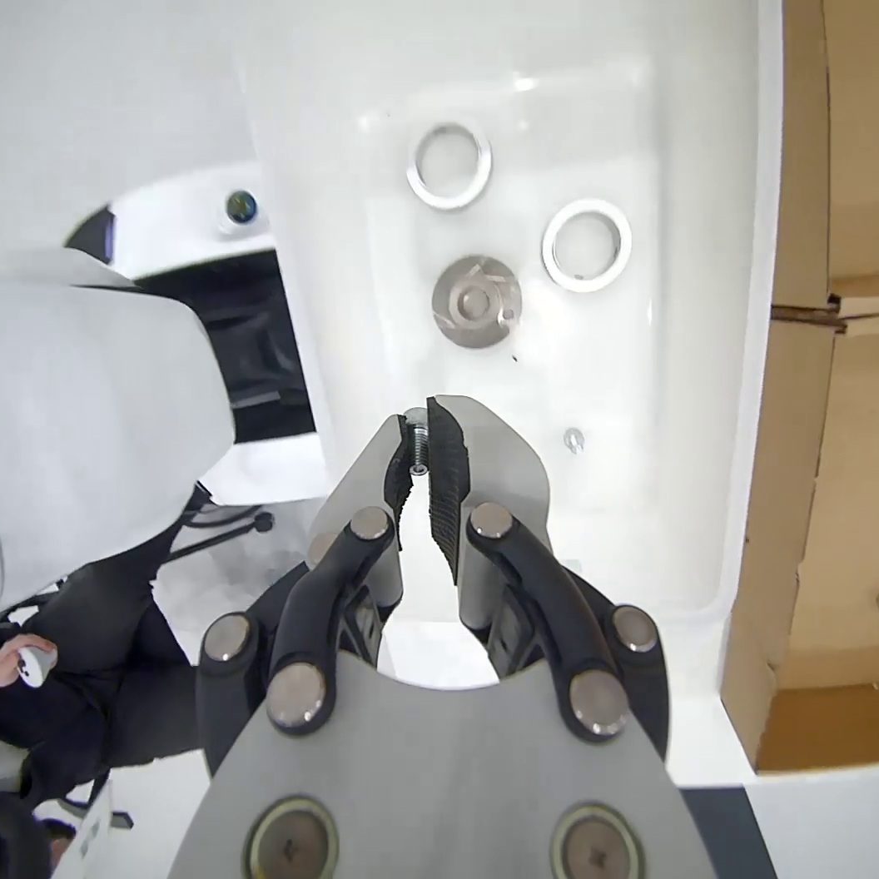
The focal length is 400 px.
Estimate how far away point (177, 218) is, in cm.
60.6
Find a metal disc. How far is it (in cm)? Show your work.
Position in the image: (476, 299)
Edges: (476, 255), (476, 349)
Span in pixels = 349 - 255 = 94 px
Physical span ≈ 5.6 cm
Depth = focal length × physical span / span in pixels = 400 × 5.6 / 94 = 23.8 cm
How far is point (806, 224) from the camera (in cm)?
16.8
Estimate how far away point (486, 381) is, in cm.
26.9
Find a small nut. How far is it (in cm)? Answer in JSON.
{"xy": [574, 438], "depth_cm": 26.8}
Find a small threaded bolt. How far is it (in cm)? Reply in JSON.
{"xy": [414, 445], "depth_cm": 12.5}
